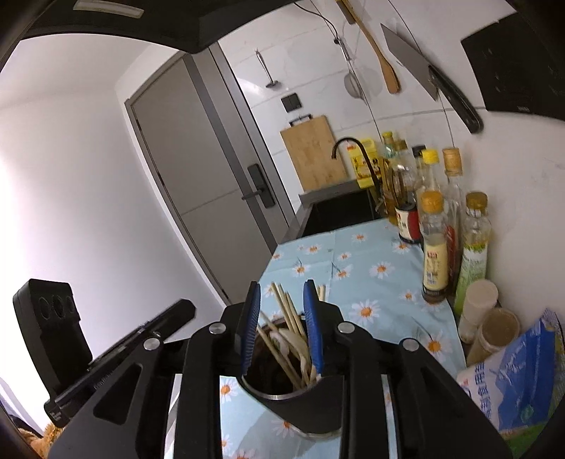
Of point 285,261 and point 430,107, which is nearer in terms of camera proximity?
point 430,107

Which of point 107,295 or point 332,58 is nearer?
point 332,58

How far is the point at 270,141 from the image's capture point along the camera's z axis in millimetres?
1122

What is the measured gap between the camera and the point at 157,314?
129.0 centimetres

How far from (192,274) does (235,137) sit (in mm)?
1150

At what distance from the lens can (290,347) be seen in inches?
8.30

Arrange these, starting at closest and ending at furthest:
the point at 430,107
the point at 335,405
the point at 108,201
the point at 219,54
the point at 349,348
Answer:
the point at 349,348
the point at 335,405
the point at 430,107
the point at 219,54
the point at 108,201

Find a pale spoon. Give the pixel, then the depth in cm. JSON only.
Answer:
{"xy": [297, 344], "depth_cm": 20.4}

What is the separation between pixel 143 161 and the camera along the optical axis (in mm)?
1375

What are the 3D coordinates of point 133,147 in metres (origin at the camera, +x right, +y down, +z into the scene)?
(-1.157, -0.686, 1.320)

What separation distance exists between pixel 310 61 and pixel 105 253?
1.62m

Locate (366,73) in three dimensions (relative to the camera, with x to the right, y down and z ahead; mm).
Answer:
(331, -616, 611)

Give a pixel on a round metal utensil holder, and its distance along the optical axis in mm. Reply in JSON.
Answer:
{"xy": [283, 395], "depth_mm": 141}

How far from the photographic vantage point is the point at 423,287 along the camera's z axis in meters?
0.32

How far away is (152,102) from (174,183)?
0.66 metres

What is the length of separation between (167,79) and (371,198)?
1506 mm

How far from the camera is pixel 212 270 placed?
173.6cm

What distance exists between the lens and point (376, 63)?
0.45 m

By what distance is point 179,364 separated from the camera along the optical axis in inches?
2.26

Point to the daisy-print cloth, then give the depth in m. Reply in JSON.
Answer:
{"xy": [374, 282], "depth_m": 0.438}
